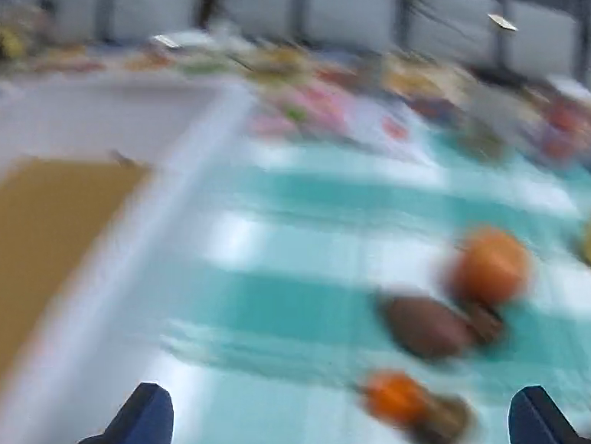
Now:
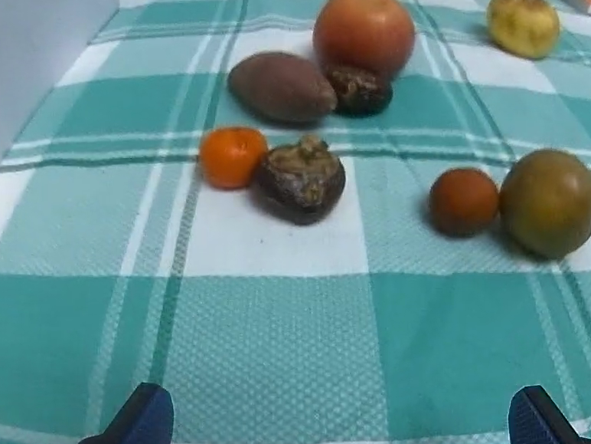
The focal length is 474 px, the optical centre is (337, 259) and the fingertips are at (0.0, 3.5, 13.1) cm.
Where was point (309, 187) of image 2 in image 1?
[453, 438]
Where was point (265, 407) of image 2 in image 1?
out of view
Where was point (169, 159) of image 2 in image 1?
[333, 383]
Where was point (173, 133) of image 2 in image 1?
[329, 348]
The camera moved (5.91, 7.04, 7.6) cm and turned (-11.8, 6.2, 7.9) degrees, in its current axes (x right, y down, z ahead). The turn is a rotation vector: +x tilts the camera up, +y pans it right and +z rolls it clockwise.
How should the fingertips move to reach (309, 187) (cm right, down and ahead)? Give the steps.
Match in image 1: (453, 438)
Lens distortion: too large to triangulate
Depth by eye ≈ 19.9 cm
Right of the camera = (x − centre x) × depth / focal length = (309 − 337) × 19.9 / 474 = -1.2 cm
Down from the camera = (y − centre y) × depth / focal length = (187 − 259) × 19.9 / 474 = -3.0 cm
Offset = (right, down, depth) − fingertips = (-1.2, -3.0, 19.9) − (0.0, 3.5, 13.1) = (-1.2, -6.5, 6.8) cm
Would the fingertips close on that exact spot? no
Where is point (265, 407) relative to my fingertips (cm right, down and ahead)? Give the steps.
Match in image 1: out of view, so can't triangulate
Depth by eye ≈ 15.2 cm
Right of the camera ≈ -2.4 cm
Down from the camera ≈ 4.9 cm
Offset = (right, down, depth) − fingertips = (-2.4, 4.9, 15.2) − (0.0, 3.5, 13.1) = (-2.4, 1.4, 2.1) cm
Would the fingertips close on that exact spot? no
